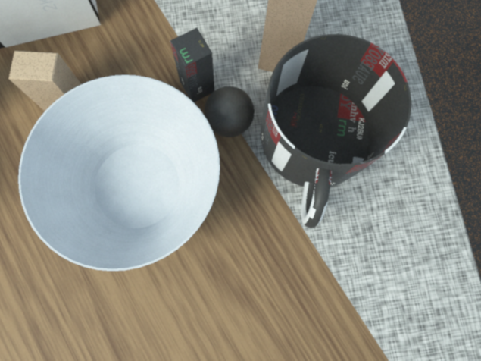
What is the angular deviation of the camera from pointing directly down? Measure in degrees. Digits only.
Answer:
13
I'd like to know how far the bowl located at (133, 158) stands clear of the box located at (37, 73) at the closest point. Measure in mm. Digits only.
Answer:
7
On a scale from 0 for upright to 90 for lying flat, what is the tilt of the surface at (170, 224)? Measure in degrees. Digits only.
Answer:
31
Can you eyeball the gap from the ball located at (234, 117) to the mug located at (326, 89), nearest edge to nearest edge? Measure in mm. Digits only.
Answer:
7
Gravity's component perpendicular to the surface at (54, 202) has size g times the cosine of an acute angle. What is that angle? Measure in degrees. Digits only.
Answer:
60
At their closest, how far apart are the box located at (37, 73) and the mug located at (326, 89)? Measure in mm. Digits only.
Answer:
146
